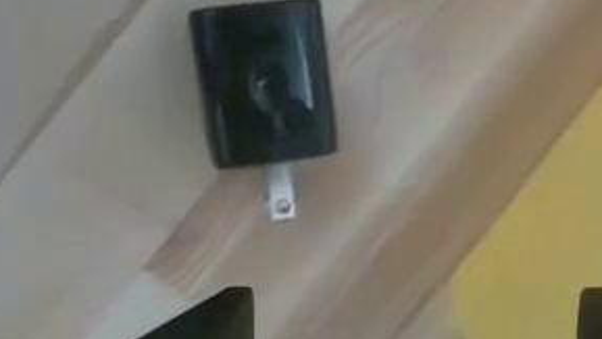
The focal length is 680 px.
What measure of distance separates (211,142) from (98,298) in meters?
0.064

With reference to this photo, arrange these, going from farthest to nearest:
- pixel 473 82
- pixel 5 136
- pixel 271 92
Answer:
pixel 473 82
pixel 5 136
pixel 271 92

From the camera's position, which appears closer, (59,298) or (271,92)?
(271,92)

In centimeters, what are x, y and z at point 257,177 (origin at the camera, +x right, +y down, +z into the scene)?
(-1.2, 0.3, 20.1)

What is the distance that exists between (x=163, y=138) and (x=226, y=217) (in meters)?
0.029

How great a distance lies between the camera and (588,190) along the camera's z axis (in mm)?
221

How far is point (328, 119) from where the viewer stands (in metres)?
0.169

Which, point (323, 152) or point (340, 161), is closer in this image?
point (323, 152)

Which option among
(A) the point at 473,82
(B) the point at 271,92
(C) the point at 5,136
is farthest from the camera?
(A) the point at 473,82

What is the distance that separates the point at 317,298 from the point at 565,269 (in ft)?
0.285

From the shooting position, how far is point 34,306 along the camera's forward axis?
195 mm

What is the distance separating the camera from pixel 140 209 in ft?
0.642

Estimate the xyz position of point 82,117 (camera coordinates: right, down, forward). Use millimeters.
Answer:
(-59, -14, 188)

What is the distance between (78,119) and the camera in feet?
0.618

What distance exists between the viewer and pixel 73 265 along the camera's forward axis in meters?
0.195

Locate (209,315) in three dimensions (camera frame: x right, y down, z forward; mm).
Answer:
(-12, 20, 93)

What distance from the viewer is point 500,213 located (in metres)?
0.217

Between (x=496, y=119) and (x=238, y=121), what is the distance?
9.0 cm

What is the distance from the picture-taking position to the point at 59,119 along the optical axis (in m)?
0.187

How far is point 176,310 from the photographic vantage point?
0.666ft

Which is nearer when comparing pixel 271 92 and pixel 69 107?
pixel 271 92

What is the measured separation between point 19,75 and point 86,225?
0.143 ft

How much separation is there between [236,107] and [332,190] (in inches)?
2.07
